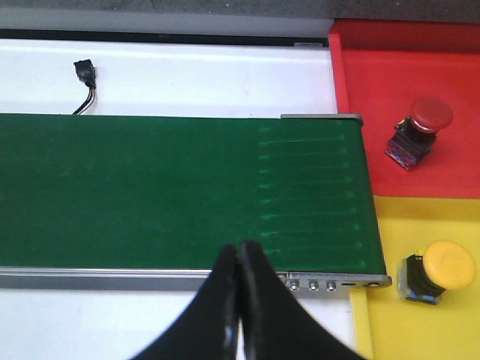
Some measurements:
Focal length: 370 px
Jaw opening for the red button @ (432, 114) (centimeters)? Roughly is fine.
4cm
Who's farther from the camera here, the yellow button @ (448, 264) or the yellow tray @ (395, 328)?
The yellow tray
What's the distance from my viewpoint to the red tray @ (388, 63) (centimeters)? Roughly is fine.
48cm
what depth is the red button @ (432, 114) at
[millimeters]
347mm
